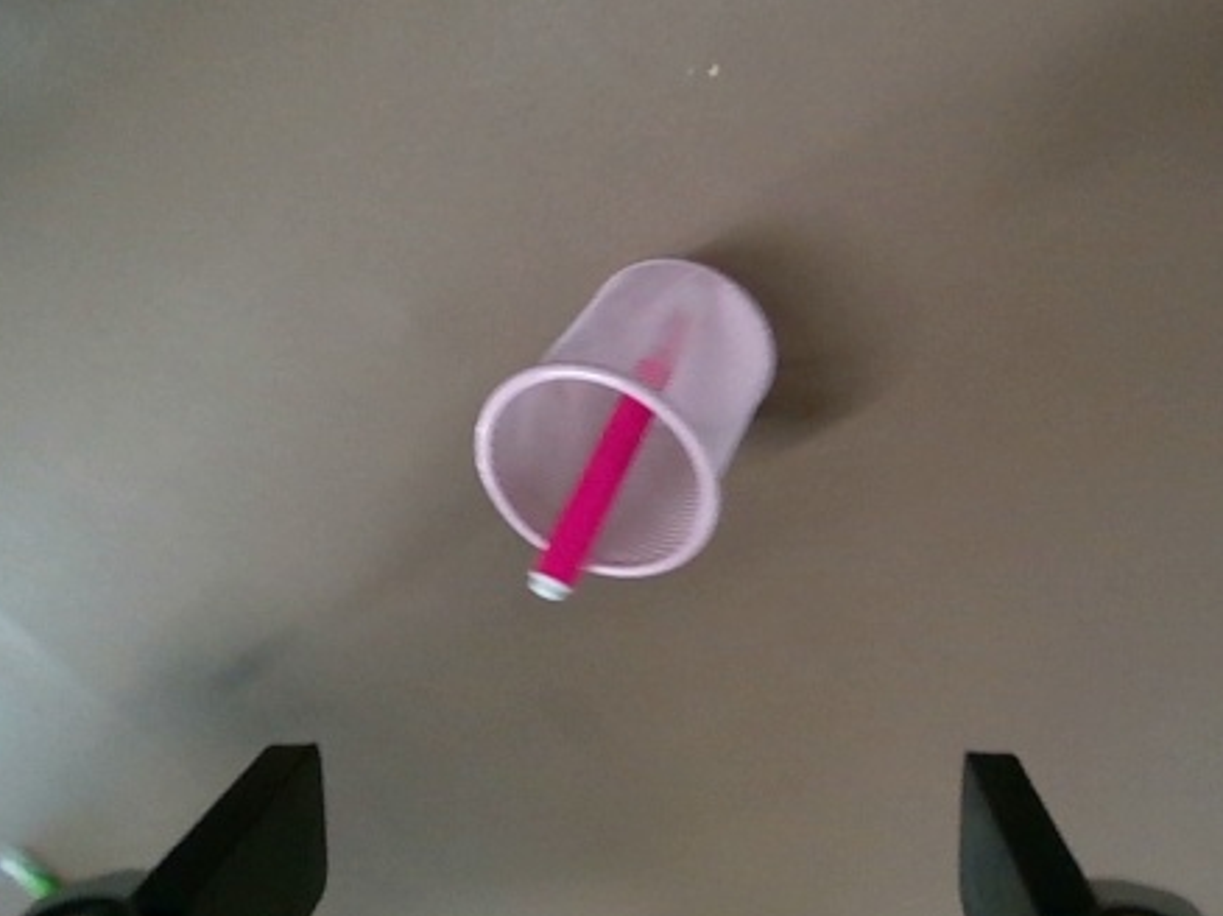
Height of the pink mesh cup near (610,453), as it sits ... 10.5 centimeters.
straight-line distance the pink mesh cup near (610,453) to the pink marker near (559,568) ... 4.6 centimeters.
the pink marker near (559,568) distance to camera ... 39.2 centimeters.
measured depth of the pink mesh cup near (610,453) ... 40.3 centimeters.
